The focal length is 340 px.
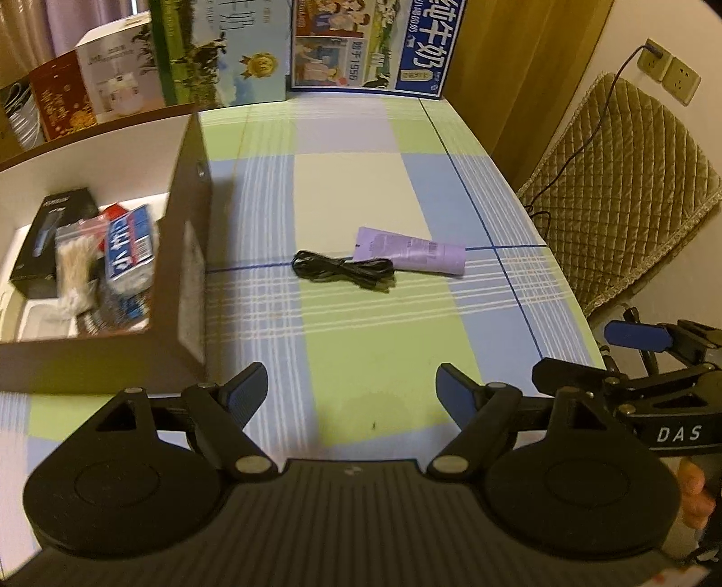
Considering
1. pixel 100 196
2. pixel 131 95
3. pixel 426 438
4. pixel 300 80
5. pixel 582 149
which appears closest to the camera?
pixel 426 438

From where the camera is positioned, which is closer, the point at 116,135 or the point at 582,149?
the point at 116,135

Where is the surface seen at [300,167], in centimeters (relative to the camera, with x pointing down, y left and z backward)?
(-14.8, 6.5, -39.9)

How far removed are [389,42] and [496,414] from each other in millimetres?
570

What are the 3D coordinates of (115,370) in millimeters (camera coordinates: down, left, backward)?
(57, 158, -179)

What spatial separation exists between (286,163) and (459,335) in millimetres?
289

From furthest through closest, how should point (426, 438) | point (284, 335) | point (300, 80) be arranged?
point (300, 80), point (284, 335), point (426, 438)

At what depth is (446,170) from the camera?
42.8 cm

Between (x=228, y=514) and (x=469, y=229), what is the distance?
37.9 centimetres

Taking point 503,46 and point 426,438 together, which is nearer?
point 426,438

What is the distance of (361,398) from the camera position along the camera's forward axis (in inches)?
10.18

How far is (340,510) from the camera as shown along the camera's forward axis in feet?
0.159

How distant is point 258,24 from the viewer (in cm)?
35.9

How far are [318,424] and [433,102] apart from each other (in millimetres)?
562

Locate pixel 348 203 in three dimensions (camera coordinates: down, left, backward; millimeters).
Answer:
(-93, 4, -372)

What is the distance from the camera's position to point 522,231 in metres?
0.383

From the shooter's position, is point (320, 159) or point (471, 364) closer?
point (471, 364)

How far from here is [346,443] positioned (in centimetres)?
23.6

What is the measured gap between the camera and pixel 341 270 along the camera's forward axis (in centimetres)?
30.8

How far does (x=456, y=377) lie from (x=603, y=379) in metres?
0.072

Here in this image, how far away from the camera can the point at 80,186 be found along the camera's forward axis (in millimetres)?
292

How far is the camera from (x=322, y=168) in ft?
1.315

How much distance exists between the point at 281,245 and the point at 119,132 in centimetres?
22.0
